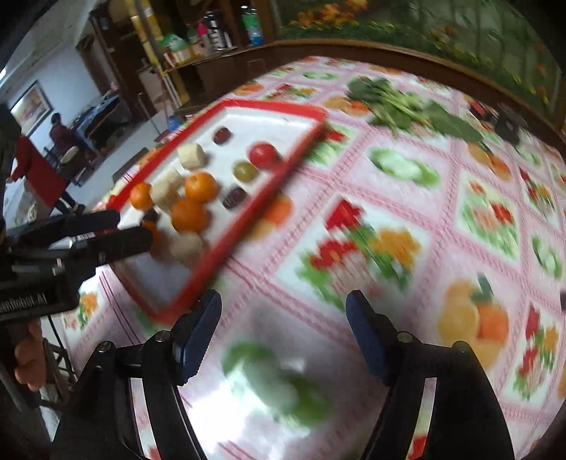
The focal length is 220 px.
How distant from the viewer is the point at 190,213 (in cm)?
18.5

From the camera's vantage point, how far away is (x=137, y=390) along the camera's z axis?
4.99 inches

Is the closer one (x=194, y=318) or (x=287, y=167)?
(x=194, y=318)

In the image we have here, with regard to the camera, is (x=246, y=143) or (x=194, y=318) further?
(x=246, y=143)

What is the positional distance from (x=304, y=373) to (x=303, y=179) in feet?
0.586

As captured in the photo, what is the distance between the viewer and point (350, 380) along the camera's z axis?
119 millimetres

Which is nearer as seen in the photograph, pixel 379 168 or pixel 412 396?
pixel 412 396

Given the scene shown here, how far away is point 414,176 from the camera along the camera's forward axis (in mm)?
195

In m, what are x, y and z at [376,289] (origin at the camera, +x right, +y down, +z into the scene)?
(0.071, 0.040, 0.149)

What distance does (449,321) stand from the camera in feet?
0.397

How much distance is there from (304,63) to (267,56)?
0.895 meters

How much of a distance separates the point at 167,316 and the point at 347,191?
0.630 feet

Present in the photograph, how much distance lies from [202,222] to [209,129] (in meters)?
0.213

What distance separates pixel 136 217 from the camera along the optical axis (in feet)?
0.788

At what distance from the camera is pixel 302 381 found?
0.410ft

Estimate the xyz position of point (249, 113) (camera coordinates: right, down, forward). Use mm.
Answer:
(-51, -196, 308)

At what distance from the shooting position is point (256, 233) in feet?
0.641
